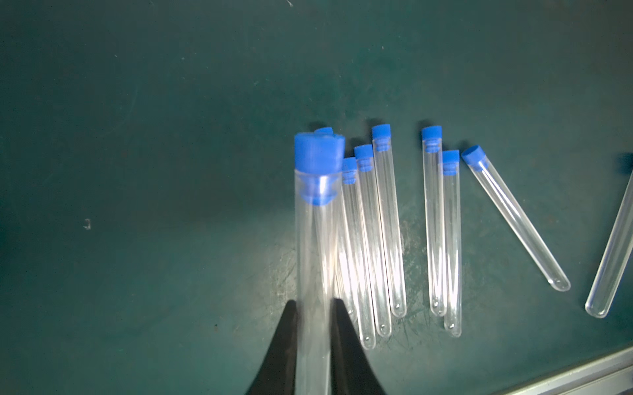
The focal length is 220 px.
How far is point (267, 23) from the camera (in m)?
0.179
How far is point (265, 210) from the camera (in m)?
0.185
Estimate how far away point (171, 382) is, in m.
0.185
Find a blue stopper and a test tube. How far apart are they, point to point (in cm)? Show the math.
Blue stopper: pixel (363, 151), depth ≈ 18.5 cm
Test tube: pixel (484, 171), depth ≈ 20.0 cm
Gap in the image plane ≈ 11.4 cm
Depth gap = 20.0 - 18.5 = 1.5 cm
Distance = √(gap in the image plane² + depth gap²) = √(11.4² + 1.5²) = 11.5 cm
